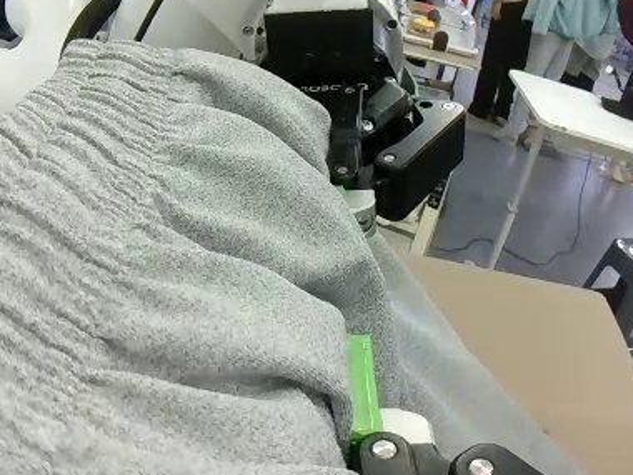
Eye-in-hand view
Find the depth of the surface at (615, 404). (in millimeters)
665 millimeters
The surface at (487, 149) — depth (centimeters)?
388.1 centimeters
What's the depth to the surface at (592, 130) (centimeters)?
168.9 centimeters
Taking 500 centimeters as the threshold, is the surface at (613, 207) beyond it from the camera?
no
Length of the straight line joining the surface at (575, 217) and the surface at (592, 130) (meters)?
1.676 meters
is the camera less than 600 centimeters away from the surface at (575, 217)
yes
